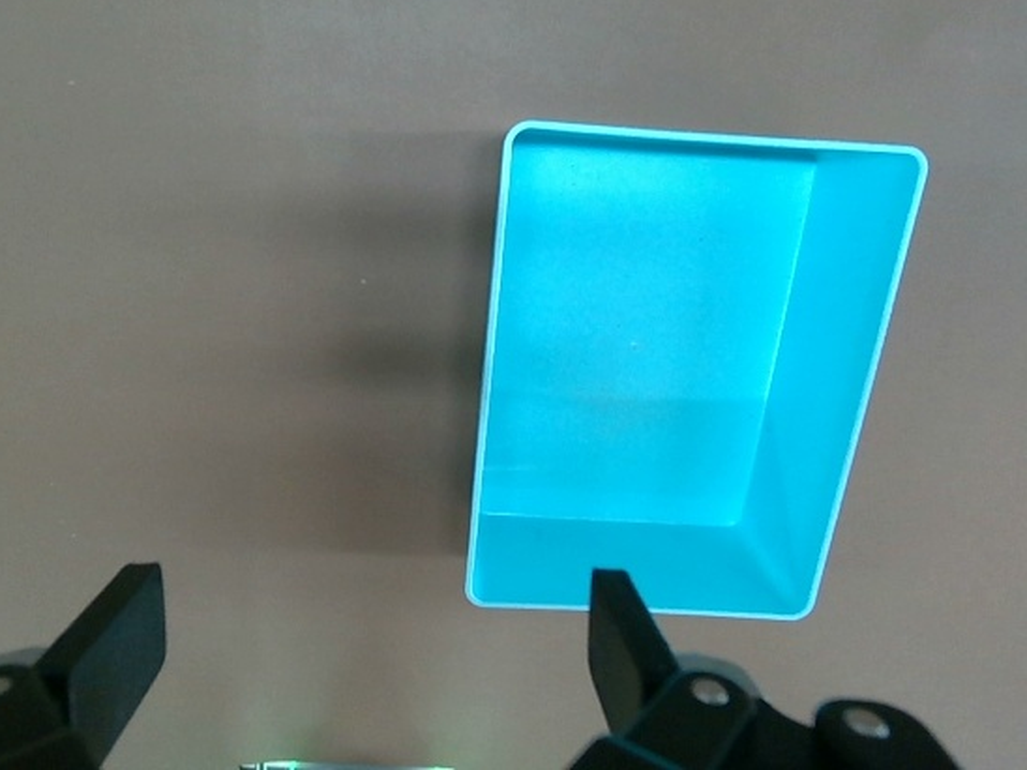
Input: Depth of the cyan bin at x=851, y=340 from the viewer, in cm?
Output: Approx. 45.8 cm
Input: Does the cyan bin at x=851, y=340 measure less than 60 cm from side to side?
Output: Yes
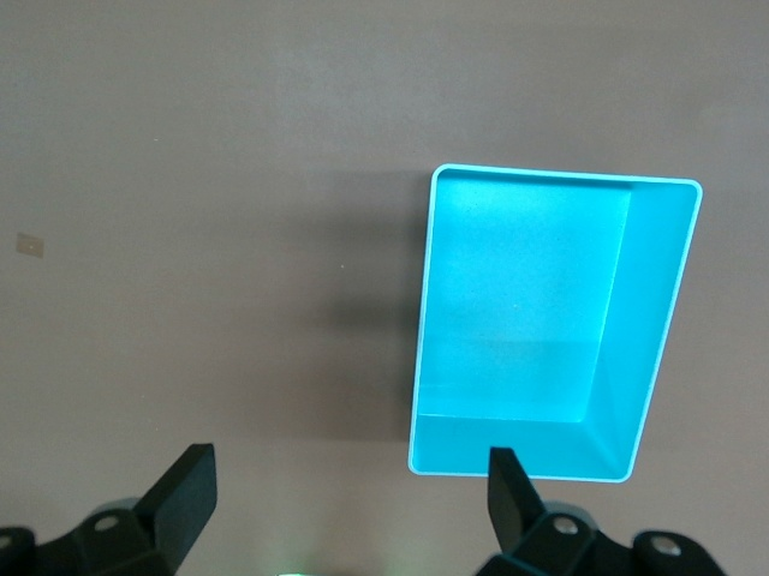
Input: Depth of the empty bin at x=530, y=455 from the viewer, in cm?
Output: Approx. 52.4 cm
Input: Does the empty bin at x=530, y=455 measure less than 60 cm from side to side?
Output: Yes
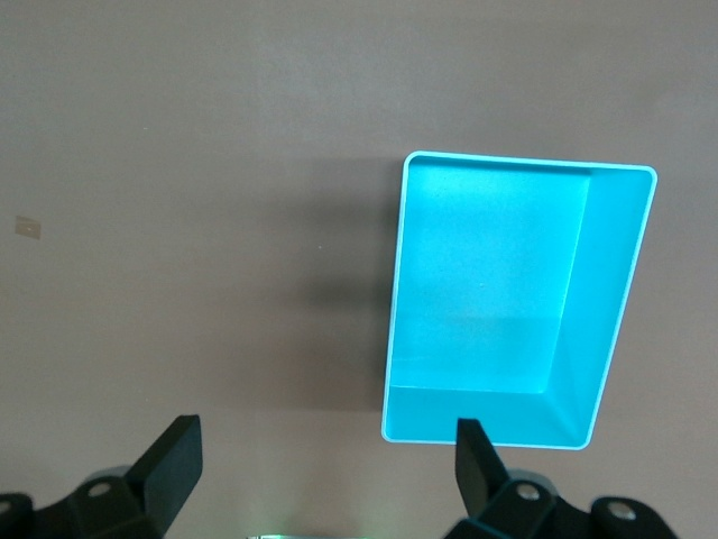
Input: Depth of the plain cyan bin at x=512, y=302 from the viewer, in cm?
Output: Approx. 55.0 cm
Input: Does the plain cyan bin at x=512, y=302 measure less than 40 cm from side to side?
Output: Yes
